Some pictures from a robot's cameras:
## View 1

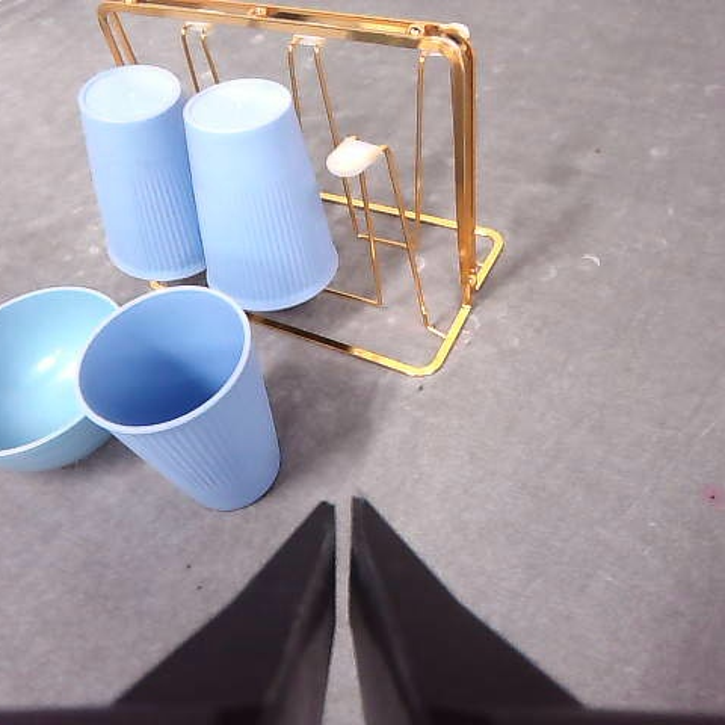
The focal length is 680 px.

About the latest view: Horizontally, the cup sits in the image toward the left.
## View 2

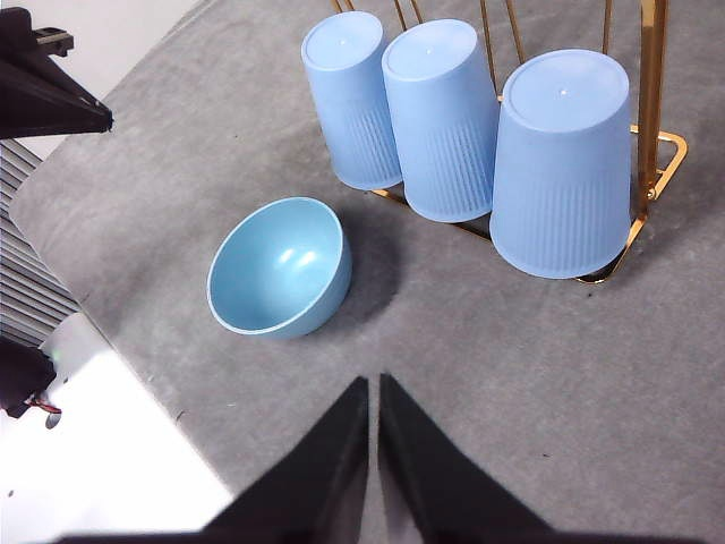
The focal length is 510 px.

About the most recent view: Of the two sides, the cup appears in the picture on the right.
